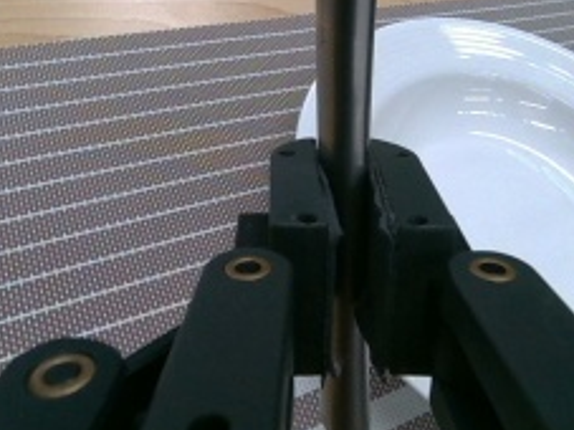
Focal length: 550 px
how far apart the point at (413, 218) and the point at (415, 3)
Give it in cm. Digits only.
28.7

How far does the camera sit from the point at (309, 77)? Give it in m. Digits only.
0.277

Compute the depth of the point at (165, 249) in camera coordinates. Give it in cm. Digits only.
21.3

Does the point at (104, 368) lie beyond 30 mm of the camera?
Yes

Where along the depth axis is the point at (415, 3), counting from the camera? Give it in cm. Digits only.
33.2

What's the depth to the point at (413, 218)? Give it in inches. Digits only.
3.3

